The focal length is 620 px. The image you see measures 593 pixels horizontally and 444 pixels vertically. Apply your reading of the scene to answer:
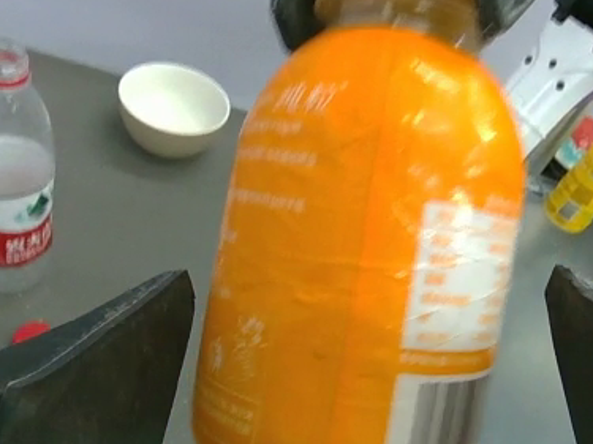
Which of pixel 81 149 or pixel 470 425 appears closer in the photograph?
pixel 470 425

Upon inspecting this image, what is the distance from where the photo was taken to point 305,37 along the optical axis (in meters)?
0.140

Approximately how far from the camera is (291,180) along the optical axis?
112 millimetres

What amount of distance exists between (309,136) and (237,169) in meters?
0.020

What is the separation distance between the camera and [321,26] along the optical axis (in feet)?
0.472

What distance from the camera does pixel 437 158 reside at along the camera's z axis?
0.349 feet

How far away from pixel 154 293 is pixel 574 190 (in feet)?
2.549

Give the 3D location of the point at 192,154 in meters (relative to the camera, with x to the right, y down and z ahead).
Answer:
(-0.114, -0.075, 0.697)

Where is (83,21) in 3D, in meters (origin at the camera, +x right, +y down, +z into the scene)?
(-0.263, -0.249, 0.787)

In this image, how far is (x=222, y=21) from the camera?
0.776 metres

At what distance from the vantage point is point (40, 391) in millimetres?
89

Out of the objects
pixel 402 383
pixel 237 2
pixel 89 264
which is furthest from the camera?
pixel 237 2

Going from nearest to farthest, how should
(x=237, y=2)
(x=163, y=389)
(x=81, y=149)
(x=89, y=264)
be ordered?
(x=163, y=389) → (x=89, y=264) → (x=81, y=149) → (x=237, y=2)

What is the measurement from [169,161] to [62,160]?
0.109 meters

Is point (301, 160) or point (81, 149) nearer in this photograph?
point (301, 160)

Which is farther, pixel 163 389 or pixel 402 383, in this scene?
pixel 163 389

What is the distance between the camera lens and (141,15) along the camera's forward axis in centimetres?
77.7

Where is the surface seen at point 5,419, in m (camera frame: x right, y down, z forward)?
(-0.036, 0.025, 0.082)

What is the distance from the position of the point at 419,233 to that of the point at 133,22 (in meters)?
0.757

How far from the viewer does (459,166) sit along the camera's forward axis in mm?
107

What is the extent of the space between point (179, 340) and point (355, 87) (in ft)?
0.243

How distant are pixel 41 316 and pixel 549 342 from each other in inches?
20.73

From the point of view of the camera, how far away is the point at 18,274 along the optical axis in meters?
0.522
